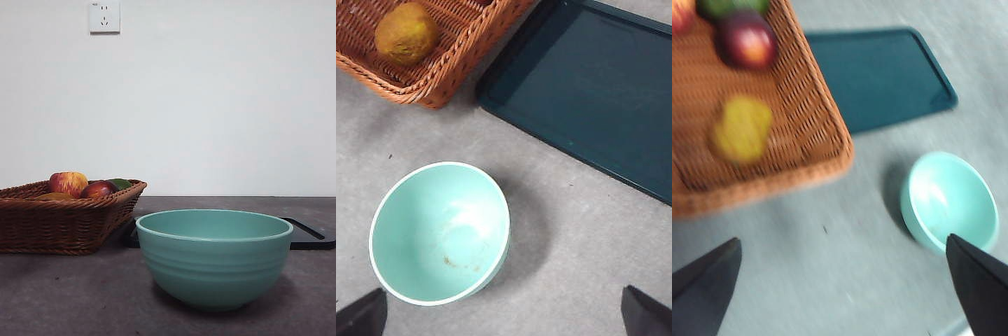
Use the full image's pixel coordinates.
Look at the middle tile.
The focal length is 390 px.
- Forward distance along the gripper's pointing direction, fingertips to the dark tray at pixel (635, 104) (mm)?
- 272 millimeters
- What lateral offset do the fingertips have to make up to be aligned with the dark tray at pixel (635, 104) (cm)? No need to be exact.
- right by 12 centimeters
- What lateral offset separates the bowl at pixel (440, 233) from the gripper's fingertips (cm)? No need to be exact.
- left by 6 centimeters
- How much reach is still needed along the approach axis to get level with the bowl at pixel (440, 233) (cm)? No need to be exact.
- 23 centimeters
